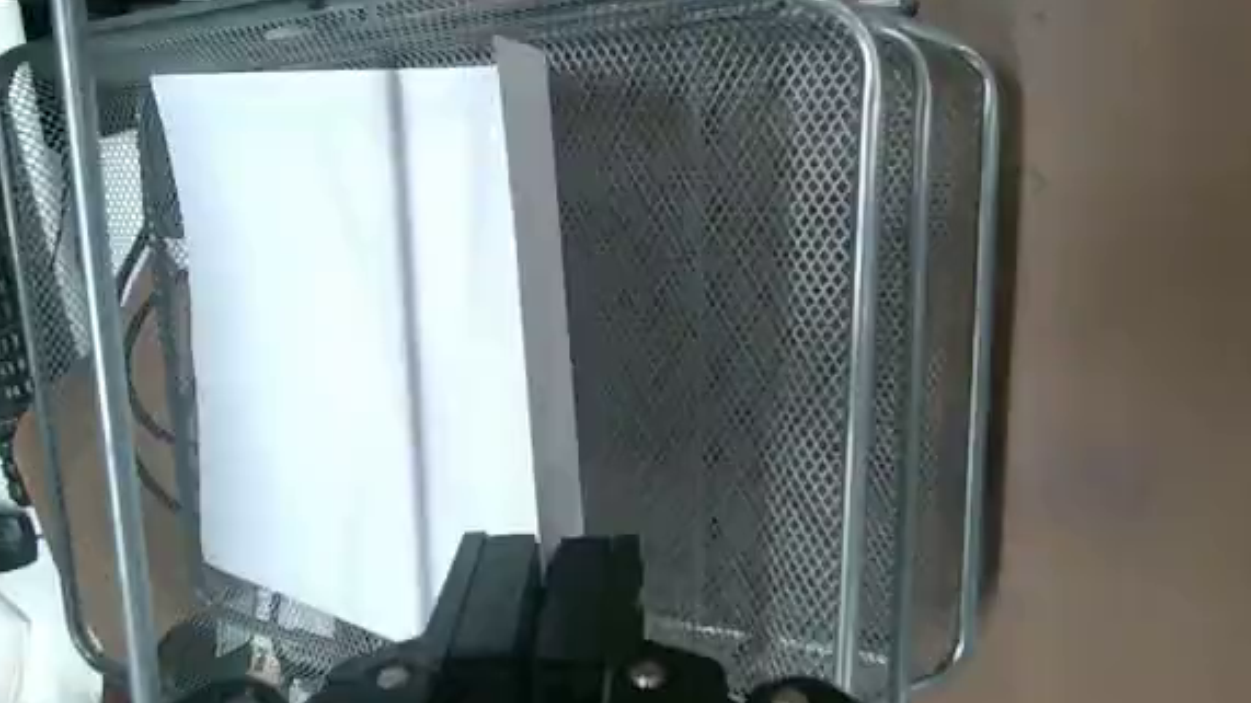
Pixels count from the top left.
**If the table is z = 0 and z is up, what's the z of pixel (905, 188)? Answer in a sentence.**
Relative to the table, the height of pixel (905, 188) is 0.105 m.

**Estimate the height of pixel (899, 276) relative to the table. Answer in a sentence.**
Pixel (899, 276) is 0.109 m above the table.

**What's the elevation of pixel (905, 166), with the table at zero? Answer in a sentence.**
Pixel (905, 166) is 0.105 m above the table.

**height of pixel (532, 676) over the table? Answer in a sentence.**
Pixel (532, 676) is 0.291 m above the table.

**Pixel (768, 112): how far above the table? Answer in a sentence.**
Relative to the table, the height of pixel (768, 112) is 0.147 m.

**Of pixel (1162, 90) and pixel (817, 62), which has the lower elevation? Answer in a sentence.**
The one that's lower is pixel (1162, 90).

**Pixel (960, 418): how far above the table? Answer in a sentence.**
Measured up from the table, pixel (960, 418) is at 0.047 m.

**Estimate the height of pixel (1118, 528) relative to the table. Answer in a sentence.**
Measured up from the table, pixel (1118, 528) is at 0.000 m.

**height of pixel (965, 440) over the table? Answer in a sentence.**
Pixel (965, 440) is 0.041 m above the table.

